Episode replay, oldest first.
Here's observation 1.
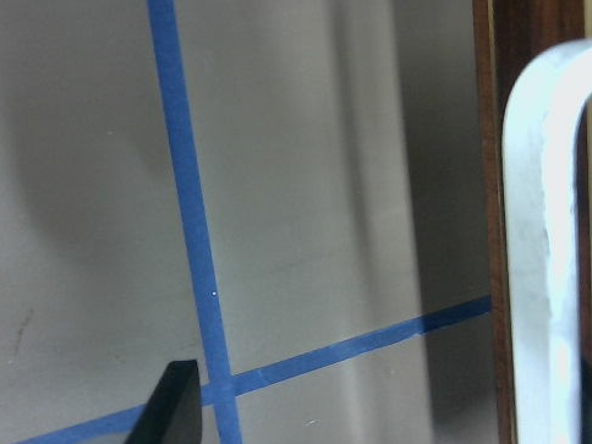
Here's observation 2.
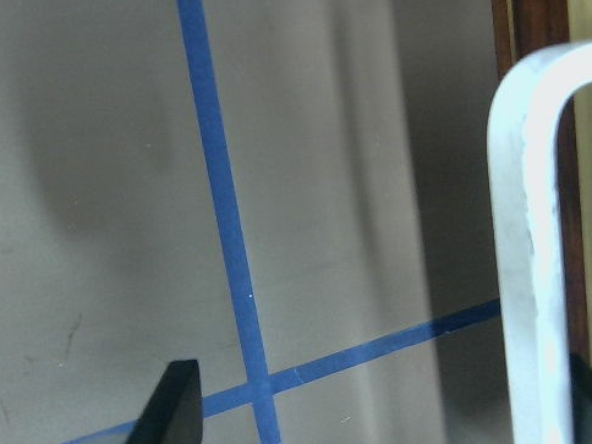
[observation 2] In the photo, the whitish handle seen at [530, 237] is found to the right of the gripper.
